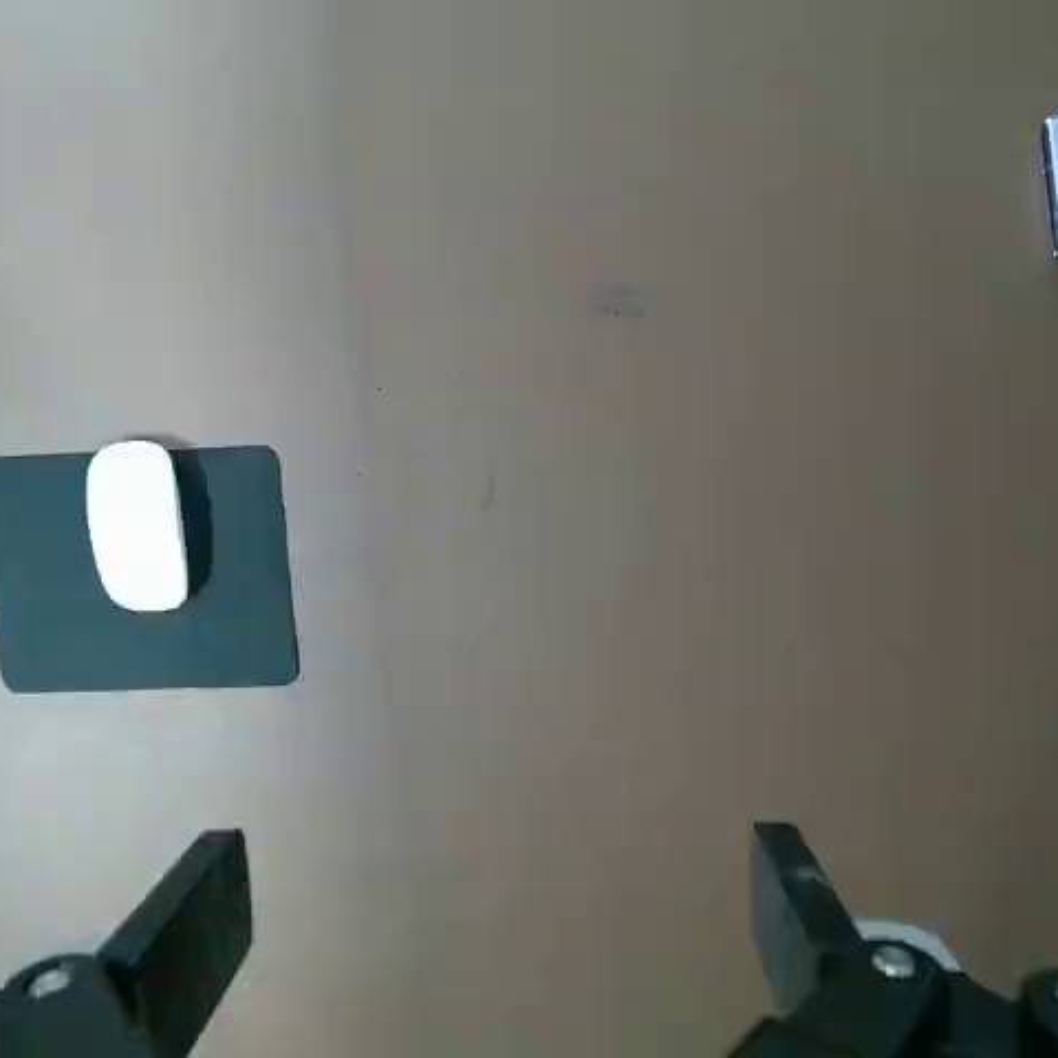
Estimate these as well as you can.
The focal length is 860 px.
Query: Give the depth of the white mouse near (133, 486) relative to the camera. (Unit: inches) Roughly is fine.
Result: roughly 22 in
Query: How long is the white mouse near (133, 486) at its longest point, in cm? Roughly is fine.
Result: roughly 11 cm
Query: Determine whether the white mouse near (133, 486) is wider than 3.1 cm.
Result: yes
